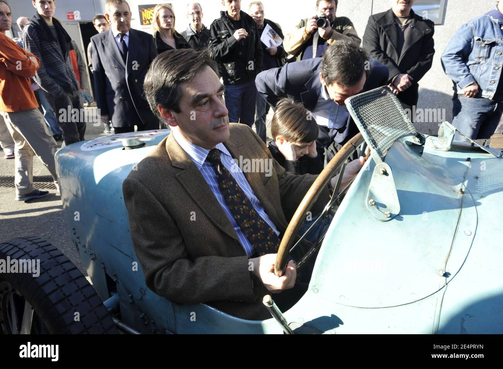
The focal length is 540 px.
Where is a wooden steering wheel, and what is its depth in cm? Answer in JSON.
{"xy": [312, 199], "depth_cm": 146.2}
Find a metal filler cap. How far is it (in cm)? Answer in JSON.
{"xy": [133, 141], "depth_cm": 216.5}
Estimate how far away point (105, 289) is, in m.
2.107
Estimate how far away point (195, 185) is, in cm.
176.9
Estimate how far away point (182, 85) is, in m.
1.764
